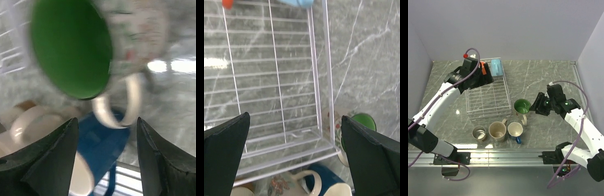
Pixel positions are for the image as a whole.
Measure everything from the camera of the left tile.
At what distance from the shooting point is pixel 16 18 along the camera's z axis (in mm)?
386

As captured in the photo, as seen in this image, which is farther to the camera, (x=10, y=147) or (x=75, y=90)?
(x=10, y=147)

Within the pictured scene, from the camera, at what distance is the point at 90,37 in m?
0.28

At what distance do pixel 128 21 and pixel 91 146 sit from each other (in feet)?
0.48

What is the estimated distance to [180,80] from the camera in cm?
24.9

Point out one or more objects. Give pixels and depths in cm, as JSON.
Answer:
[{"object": "green-lined mug", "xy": [71, 38], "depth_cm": 25.1}, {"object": "blue mug", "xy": [99, 150], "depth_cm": 25.6}]

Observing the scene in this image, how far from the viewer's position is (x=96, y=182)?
248 mm

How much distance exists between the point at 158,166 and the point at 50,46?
187 mm

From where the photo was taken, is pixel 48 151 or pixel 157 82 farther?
pixel 157 82

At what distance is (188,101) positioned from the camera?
0.25 meters

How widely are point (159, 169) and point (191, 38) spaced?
0.634 feet

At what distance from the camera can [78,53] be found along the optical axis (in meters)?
0.25

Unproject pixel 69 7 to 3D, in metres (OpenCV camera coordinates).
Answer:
(-0.030, -0.094, 0.226)

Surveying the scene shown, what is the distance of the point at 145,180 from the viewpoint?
10.7 cm

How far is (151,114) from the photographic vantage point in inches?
11.52

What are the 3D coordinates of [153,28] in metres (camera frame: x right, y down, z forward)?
(0.055, -0.068, 0.207)

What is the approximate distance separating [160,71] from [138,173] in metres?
0.18

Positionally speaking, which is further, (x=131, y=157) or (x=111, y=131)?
(x=131, y=157)
